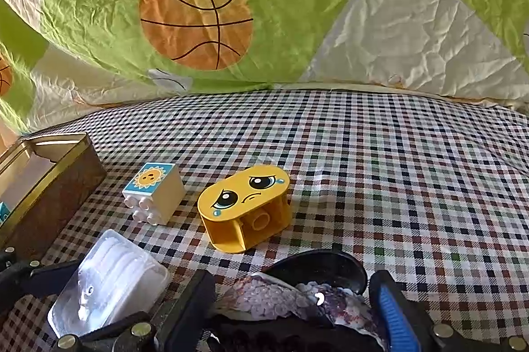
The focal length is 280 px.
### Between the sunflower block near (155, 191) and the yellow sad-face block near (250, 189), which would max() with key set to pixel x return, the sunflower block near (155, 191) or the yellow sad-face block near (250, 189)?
The yellow sad-face block

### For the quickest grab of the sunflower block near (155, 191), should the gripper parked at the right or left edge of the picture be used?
Left

